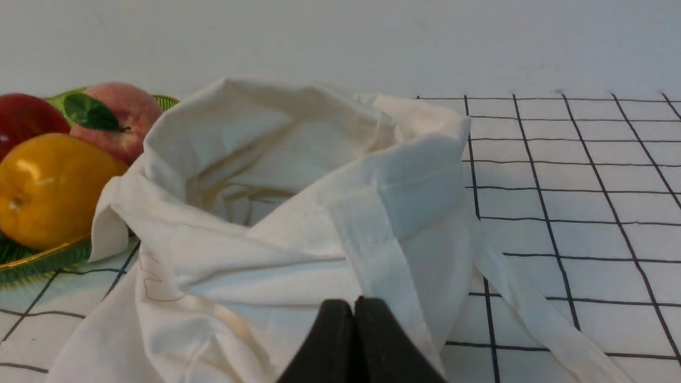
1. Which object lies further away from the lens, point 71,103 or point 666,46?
Point 666,46
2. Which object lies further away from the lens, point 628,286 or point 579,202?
Point 579,202
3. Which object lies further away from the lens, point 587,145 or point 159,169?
Point 587,145
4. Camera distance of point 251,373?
About 262 millimetres
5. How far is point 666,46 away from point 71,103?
About 549 millimetres
